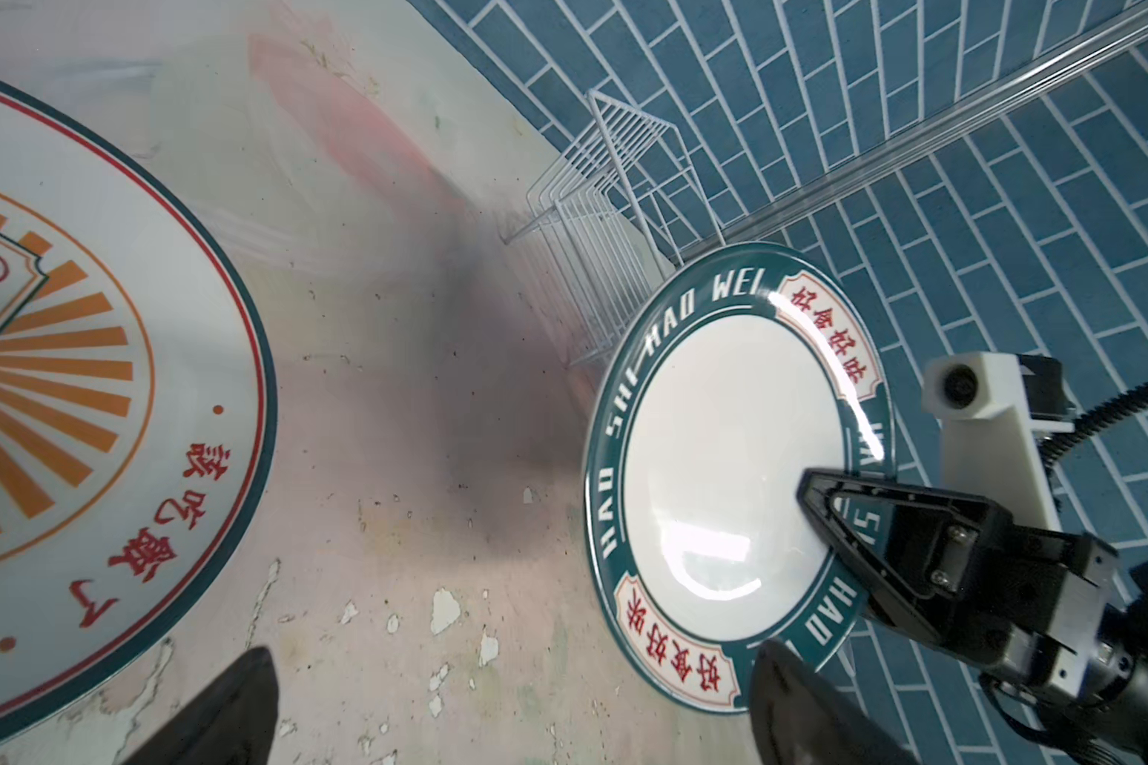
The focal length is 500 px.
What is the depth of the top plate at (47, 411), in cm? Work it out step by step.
Actual size ≈ 17.7 cm
Edge pixels: (46, 107), (46, 715)
Apparent size = 715 - 107 = 608 px
Depth = focal length × actual size / apparent size = 500 × 17.7 / 608 = 14.6 cm
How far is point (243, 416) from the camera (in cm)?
19.2
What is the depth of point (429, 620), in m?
0.24
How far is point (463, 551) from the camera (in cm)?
27.3
